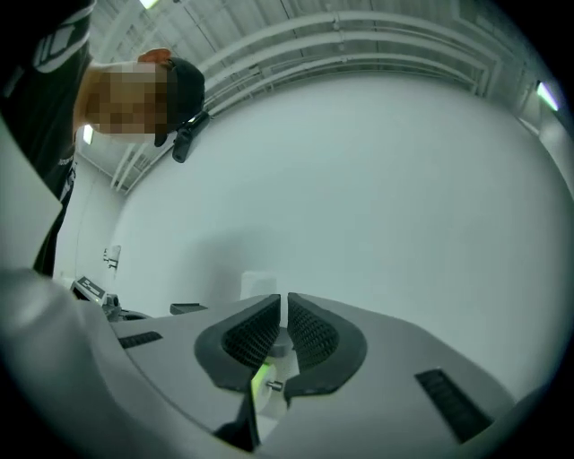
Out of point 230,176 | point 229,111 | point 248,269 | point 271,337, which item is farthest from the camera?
point 229,111

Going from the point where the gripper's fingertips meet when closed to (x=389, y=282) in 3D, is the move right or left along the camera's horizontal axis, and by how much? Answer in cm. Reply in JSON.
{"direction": "right", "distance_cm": 19.9}

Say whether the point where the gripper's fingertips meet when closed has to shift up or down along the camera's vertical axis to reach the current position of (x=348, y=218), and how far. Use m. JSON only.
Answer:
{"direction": "up", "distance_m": 0.071}

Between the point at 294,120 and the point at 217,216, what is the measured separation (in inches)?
20.91

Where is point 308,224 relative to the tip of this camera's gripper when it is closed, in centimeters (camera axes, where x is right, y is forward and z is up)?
(5.7, 19.8, 5.7)

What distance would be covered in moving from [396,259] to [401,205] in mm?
123

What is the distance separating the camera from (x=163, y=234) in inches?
20.90

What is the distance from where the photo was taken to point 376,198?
273mm

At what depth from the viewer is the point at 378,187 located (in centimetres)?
27.9

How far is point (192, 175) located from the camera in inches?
25.68

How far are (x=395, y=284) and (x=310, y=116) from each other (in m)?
0.67

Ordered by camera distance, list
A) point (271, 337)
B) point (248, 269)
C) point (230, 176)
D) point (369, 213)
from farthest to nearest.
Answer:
point (230, 176) → point (248, 269) → point (369, 213) → point (271, 337)

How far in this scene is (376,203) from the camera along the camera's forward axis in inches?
10.55

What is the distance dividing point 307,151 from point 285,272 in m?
0.37

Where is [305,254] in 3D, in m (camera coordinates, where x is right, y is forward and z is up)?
(0.041, 0.280, -0.059)

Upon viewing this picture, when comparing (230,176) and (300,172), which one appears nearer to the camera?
(300,172)

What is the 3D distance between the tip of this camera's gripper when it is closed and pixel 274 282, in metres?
0.18

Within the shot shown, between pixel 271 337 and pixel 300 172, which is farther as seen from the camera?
pixel 300 172

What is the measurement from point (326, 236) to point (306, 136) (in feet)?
1.27

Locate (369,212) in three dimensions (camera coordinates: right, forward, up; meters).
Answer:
(0.183, 0.266, 0.030)

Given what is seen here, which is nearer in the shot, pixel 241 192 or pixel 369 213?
pixel 369 213

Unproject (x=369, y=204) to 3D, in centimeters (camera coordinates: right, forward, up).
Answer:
(18.8, 27.2, 4.8)

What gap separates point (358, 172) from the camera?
1.027 feet

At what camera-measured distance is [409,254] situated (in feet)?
0.68

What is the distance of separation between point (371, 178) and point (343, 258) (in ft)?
0.70

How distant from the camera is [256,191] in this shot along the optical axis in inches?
15.86

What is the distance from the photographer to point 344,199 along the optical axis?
298 millimetres
